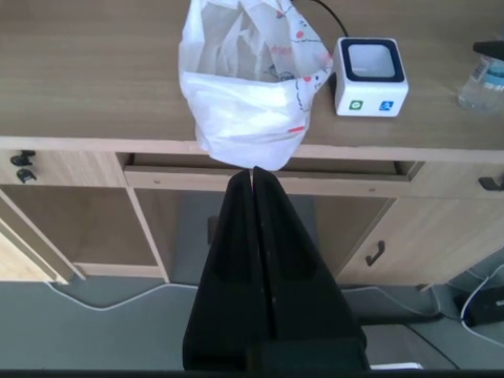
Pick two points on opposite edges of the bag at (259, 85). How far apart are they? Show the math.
Real size ≈ 19.6 cm
Endpoints: (181, 85), (322, 85)
Size in pixels = 322 − 181 = 141 px
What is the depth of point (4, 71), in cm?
62.2
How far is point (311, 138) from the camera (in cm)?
52.7
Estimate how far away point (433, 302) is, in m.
1.093
